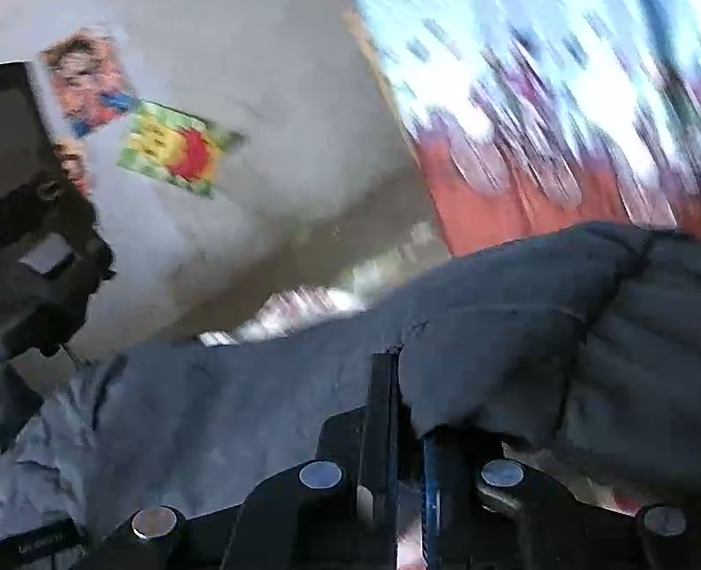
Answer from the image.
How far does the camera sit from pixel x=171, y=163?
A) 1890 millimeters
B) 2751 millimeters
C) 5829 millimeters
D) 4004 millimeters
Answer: A
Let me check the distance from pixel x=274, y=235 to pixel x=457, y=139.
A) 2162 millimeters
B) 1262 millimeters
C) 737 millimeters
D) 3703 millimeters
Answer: B
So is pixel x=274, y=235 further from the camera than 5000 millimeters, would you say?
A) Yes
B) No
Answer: B
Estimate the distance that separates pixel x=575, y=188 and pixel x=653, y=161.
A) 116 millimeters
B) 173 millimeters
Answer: B
